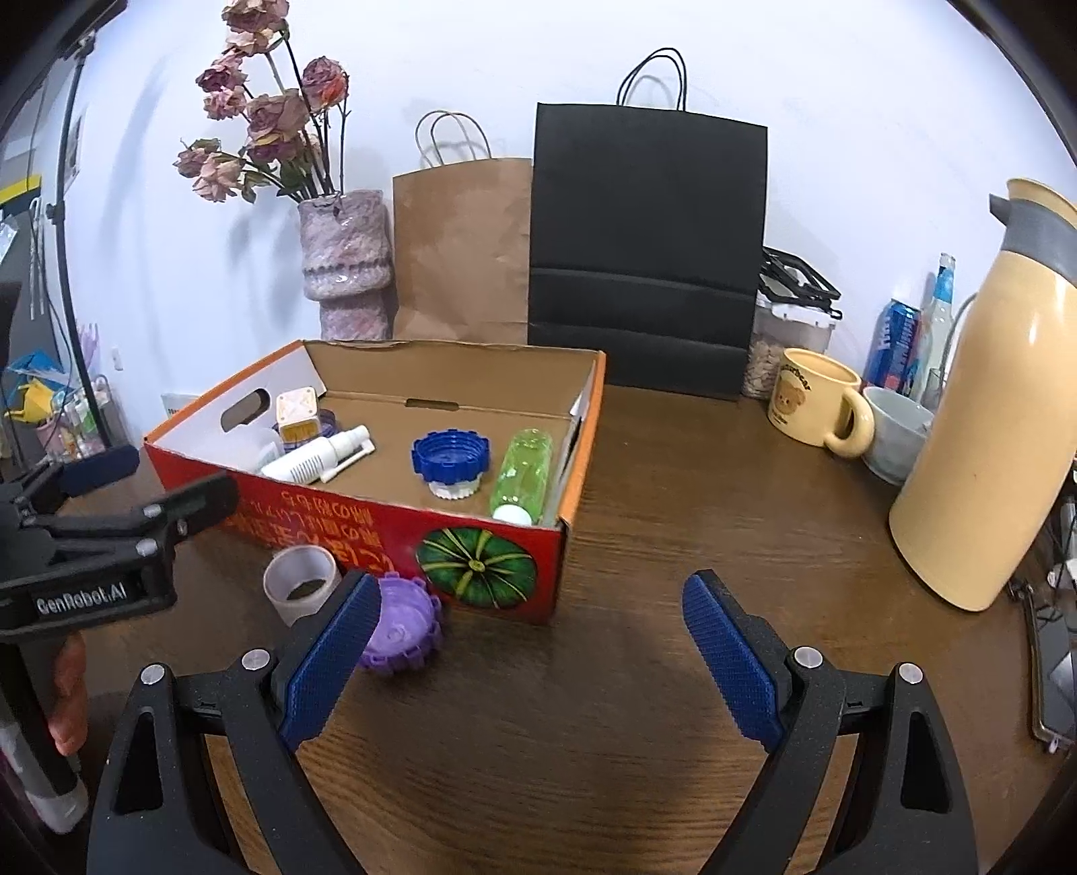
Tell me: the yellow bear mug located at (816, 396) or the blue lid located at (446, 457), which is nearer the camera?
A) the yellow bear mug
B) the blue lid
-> B
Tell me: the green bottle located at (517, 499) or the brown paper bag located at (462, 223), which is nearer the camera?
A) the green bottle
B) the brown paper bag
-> A
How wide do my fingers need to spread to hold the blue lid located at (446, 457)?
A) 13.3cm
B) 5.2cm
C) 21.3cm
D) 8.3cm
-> B
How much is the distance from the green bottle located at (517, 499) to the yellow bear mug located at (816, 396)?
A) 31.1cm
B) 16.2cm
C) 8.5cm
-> A
